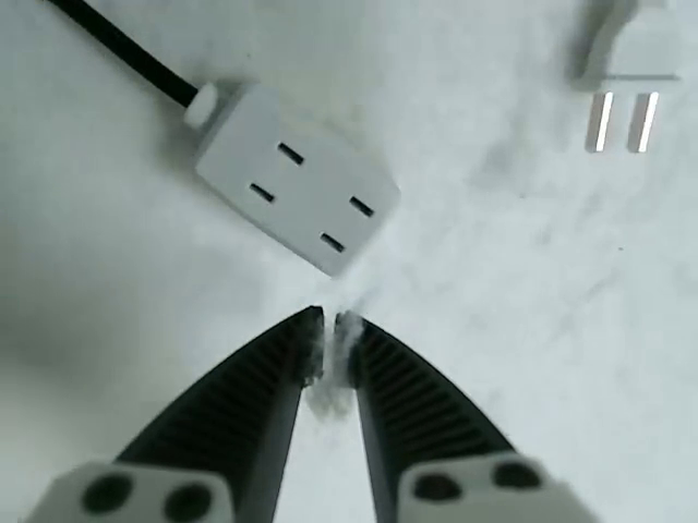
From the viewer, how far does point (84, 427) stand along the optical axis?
16.6 centimetres

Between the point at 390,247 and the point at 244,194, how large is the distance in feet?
0.153

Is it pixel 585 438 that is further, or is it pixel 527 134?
pixel 585 438

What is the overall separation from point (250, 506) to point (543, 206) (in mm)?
114

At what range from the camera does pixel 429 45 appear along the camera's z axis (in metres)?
0.132

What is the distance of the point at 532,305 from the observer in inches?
6.24

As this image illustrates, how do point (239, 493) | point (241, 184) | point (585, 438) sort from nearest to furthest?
1. point (239, 493)
2. point (241, 184)
3. point (585, 438)

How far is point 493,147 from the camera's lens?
5.56 inches

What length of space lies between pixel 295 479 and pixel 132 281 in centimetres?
9.0

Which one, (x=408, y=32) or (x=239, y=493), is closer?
(x=239, y=493)

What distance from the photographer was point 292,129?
12.7cm

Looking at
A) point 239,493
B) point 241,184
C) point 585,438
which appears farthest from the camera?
point 585,438

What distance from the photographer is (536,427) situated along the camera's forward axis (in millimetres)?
175

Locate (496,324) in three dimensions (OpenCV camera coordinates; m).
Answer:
(0.045, 0.020, 0.160)

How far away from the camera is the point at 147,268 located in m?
0.149

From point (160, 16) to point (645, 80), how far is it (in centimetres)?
12.6

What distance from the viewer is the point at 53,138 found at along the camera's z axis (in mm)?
136

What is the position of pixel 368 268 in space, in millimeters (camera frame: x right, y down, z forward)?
(3, 2, 152)

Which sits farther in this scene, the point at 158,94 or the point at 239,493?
the point at 158,94

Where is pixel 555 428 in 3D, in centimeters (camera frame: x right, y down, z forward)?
(7.0, 5.9, 17.5)

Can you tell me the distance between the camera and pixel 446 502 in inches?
2.82

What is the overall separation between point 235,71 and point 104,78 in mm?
35
